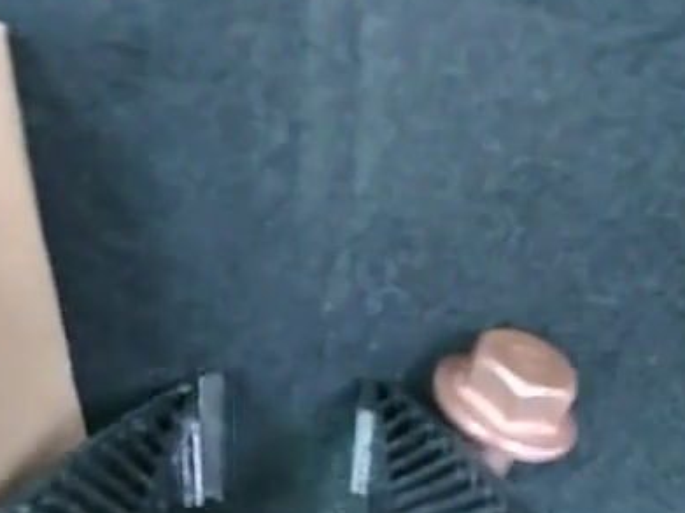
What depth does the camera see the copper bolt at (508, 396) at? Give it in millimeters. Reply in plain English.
It's about 114 mm away.
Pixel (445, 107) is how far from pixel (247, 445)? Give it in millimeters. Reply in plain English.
Around 65 mm.
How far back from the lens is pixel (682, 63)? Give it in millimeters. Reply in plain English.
103 mm, roughly.
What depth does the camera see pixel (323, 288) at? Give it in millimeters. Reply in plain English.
About 118 mm.
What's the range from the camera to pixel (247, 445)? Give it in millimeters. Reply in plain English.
Around 132 mm.
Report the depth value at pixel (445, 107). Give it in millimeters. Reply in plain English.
That's 104 mm.
